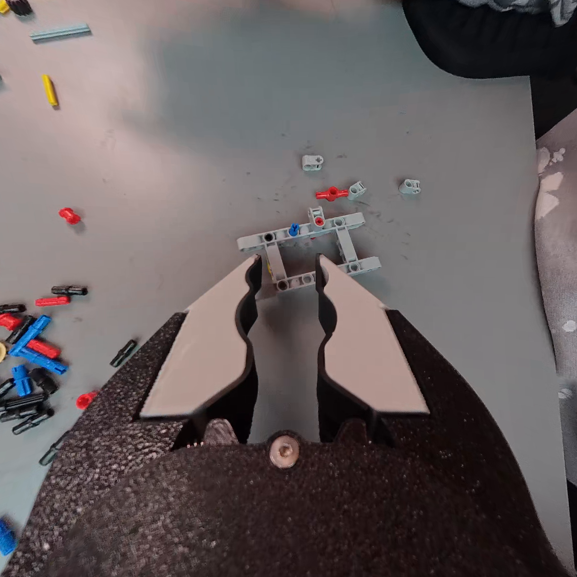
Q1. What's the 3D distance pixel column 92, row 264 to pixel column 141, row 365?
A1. 121 mm.

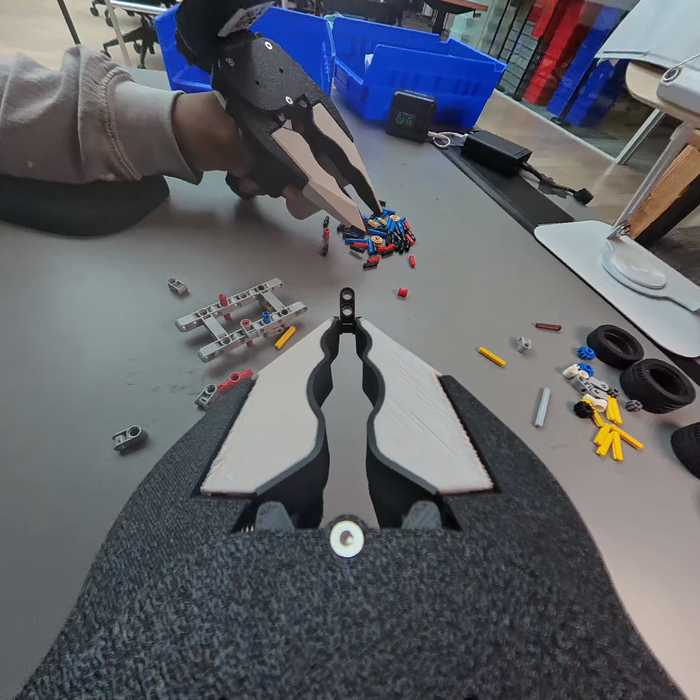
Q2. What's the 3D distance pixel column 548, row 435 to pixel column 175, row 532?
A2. 245 mm.

